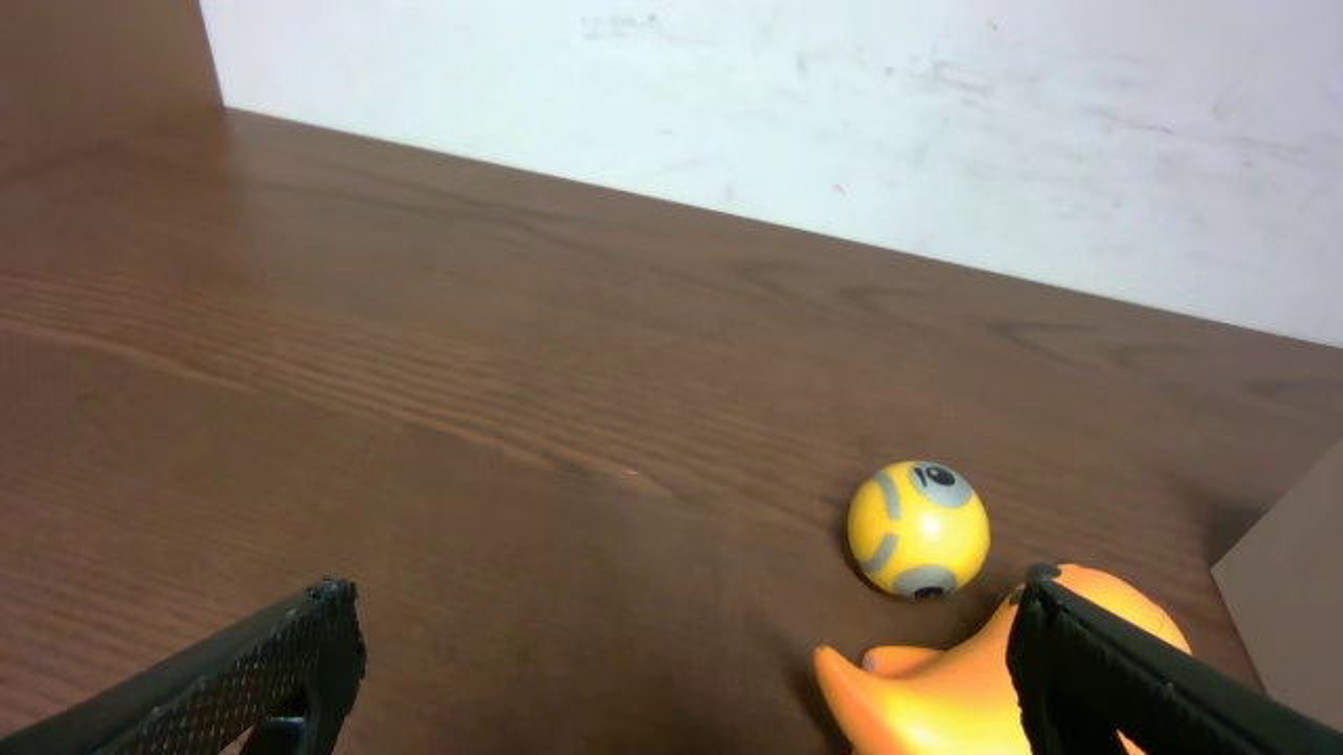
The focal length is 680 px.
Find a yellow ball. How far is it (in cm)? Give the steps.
Pixel: (915, 512)
Opposite edges: (848, 529), (987, 529)
Apparent size = 987 - 848 = 139 px
Real size ≈ 5.6 cm
Distance = focal length · real size / apparent size = 680 · 5.6 / 139 = 27.4 cm
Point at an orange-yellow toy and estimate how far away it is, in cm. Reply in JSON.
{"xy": [930, 701], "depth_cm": 20.3}
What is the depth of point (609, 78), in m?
0.58
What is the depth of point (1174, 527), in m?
0.37
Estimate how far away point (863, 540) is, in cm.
29.0
